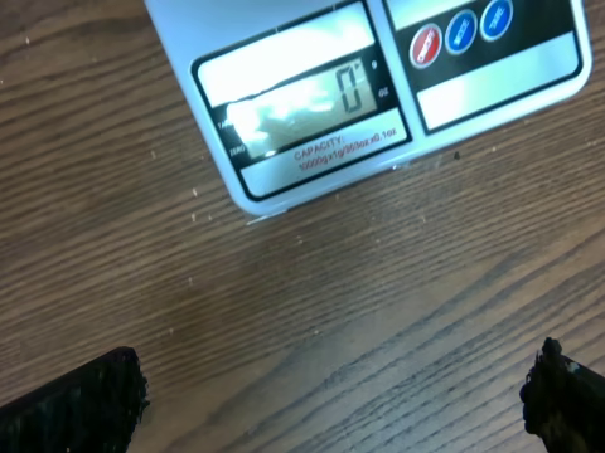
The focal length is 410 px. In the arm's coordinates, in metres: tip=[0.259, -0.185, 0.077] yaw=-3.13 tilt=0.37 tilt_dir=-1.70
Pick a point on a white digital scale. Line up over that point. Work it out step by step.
White digital scale: pixel (335, 87)
Going straight down, the gripper lands at: (331, 287)
Gap right in the image ≈ 0.001 m
Gap up in the image ≈ 0.081 m
Image right, in the arm's axes = (cos(yaw), sin(yaw)) = (cos(-3.13), sin(-3.13)) = (-1.000, -0.012)
Image up, in the arm's axes = (-sin(yaw), cos(yaw)) = (0.012, -1.000)
Move = gap right × image right + gap up × image up = 0.001 × (-1.000, -0.012) + 0.081 × (0.012, -1.000) = (0.000, -0.081) m
Goal = tip + move = (0.259, -0.185) + (0.000, -0.081) = (0.259, -0.266) m
Distance to move = √(0.000² + (-0.081)²) = 0.081 m
Already lined up (within 0.02 m)? 0.081 ≥ 0.02, so no
